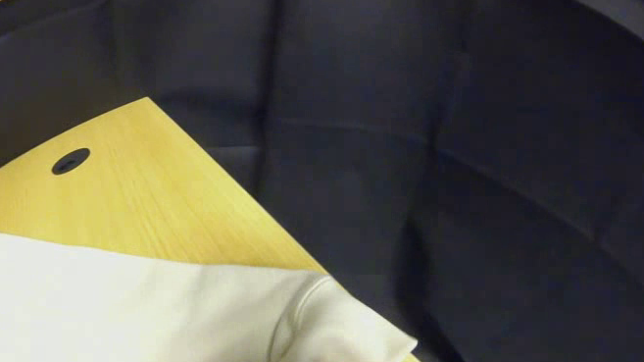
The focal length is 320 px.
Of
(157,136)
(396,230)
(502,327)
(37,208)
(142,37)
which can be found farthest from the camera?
(396,230)

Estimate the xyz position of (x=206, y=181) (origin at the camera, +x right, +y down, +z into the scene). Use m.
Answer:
(-0.099, -0.002, 0.259)

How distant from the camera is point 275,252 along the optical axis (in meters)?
0.199

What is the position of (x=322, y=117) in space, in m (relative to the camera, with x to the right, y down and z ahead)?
(0.002, -0.116, 0.494)

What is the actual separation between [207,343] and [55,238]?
187 mm

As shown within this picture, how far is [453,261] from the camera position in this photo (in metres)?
0.516

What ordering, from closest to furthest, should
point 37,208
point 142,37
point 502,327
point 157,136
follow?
point 37,208, point 157,136, point 142,37, point 502,327

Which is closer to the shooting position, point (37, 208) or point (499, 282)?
point (37, 208)

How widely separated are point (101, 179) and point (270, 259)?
213mm

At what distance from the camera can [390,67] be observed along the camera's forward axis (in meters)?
0.426

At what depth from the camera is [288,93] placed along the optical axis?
48.3cm

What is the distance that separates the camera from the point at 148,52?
39.7cm

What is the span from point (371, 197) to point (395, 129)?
0.522 ft

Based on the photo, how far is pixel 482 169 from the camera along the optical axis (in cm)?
42.2

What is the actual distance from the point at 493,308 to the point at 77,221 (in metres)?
0.616

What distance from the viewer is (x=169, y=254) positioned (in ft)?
0.635

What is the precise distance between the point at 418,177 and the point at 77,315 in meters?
0.515

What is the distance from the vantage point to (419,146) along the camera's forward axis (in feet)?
1.621

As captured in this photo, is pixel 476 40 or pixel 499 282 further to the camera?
pixel 499 282

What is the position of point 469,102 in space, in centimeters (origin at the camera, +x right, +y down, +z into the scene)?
(20.8, -13.5, 40.2)

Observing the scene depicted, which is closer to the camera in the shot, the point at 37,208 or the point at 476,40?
the point at 37,208

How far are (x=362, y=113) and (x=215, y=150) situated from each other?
27.8cm

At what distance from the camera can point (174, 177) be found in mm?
264
